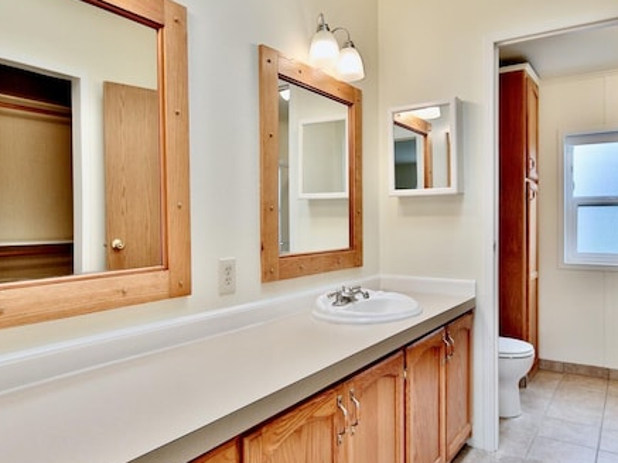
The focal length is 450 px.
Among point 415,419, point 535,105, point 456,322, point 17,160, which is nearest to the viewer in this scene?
point 17,160

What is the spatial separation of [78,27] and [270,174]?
757 millimetres

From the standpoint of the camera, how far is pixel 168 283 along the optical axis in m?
1.37

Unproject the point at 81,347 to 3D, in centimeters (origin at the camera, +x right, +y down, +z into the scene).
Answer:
(-56, 29, 117)

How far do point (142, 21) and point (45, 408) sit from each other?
1031 mm

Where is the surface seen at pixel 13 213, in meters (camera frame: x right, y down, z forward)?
(-0.69, -0.04, 1.12)

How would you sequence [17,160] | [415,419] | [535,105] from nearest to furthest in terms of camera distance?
1. [17,160]
2. [415,419]
3. [535,105]

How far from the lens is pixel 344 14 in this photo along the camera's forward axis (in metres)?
2.22

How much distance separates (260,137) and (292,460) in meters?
1.11

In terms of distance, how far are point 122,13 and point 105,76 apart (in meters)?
0.18

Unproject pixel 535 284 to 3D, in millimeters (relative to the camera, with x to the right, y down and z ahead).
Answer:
(1754, 411, 3379)

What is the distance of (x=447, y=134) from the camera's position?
2237 millimetres

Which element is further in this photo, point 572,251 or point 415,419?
point 572,251

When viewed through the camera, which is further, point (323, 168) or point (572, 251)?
point (572, 251)

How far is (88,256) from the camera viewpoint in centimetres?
123

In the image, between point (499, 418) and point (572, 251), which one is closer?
point (499, 418)

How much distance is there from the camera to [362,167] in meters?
2.37

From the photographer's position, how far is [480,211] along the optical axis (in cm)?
222

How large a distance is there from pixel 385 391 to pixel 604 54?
2.82 metres

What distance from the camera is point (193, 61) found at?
147cm

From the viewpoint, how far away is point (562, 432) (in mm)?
2390

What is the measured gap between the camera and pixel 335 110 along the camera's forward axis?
218cm

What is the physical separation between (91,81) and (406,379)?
1.34 meters
